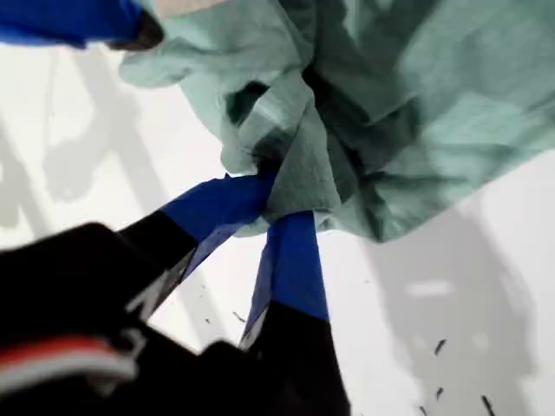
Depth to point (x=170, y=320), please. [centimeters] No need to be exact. about 35 centimeters
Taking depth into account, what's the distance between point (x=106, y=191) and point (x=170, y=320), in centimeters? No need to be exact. about 12 centimeters
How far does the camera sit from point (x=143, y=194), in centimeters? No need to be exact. about 32 centimeters
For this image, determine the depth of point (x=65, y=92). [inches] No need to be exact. about 13 inches
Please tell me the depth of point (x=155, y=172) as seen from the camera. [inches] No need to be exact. about 12 inches
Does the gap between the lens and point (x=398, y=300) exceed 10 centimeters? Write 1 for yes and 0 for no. 1
